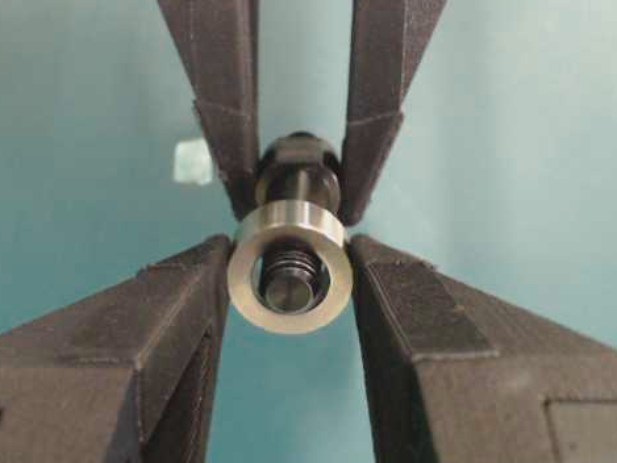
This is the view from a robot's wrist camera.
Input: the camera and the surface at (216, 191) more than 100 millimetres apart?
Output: yes
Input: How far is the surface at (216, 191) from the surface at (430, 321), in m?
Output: 0.167 metres
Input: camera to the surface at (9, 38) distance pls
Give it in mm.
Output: 270 millimetres
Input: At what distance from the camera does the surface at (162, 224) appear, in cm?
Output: 24.8 centimetres
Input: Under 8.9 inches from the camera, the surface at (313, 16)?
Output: no
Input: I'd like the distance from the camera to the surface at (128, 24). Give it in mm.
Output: 277 millimetres
